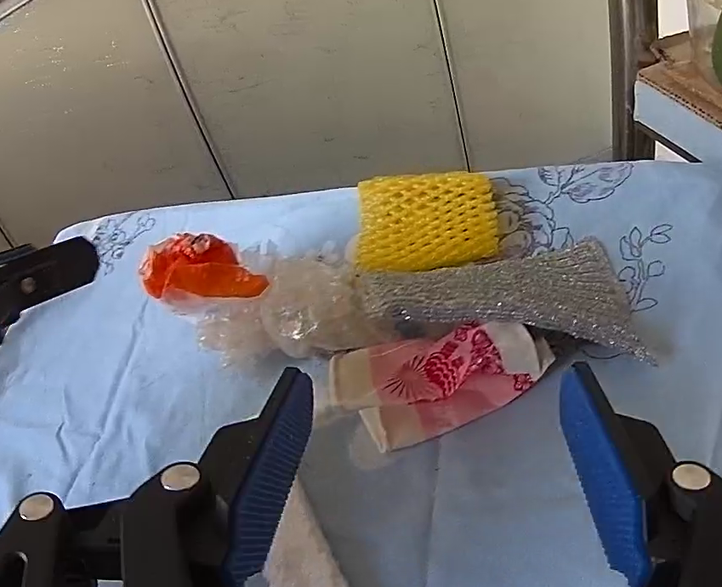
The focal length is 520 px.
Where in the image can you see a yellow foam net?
(426, 219)

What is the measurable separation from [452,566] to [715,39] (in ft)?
1.070

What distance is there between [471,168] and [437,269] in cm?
68.1

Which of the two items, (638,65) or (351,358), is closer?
(351,358)

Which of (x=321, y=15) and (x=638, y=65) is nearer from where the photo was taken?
(x=638, y=65)

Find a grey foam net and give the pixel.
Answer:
[520,292]

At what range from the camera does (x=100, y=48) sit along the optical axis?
61.0cm

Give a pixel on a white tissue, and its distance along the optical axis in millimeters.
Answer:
(307,572), 177 millimeters

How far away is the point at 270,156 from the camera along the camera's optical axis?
31.15 inches

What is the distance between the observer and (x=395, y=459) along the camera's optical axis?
215 mm

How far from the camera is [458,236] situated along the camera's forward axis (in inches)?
10.64

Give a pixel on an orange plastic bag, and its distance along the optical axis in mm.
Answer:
(201, 269), 249 mm

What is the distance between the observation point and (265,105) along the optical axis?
2.413ft

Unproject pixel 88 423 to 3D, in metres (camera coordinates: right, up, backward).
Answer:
(-0.165, -0.080, -0.277)

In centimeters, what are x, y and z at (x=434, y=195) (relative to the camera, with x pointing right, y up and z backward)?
(4.0, 5.4, -28.2)

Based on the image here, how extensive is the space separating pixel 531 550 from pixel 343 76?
0.711 meters

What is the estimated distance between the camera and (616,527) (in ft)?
0.240

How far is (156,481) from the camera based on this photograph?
3.16 inches

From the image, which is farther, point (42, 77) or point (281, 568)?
point (42, 77)

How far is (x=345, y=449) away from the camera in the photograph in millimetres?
225

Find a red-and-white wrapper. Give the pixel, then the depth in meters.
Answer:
(434, 377), 0.208 meters

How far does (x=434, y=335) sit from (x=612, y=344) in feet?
0.247
